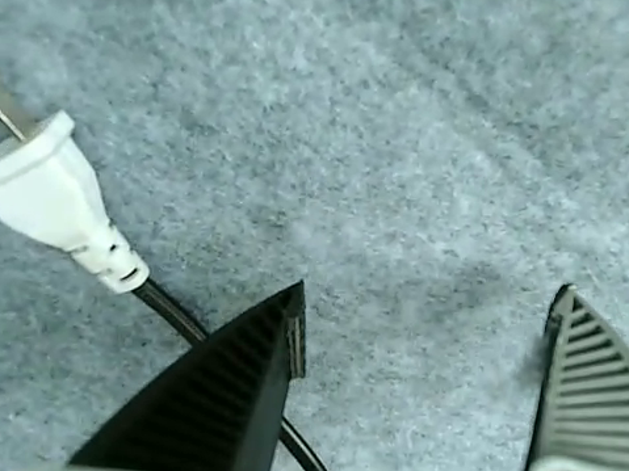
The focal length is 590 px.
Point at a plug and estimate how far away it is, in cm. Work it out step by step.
Pixel: (32, 180)
Edge pixels: (9, 228), (72, 120)
Size in the image = √((72 - 9)² + (228 - 120)²) = 125 px
True size ≈ 2.4 cm
Depth = focal length · true size / size in the image = 590 · 2.4 / 125 = 11.3 cm
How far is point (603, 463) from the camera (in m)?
0.08
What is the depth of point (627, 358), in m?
0.10
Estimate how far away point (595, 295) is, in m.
0.14
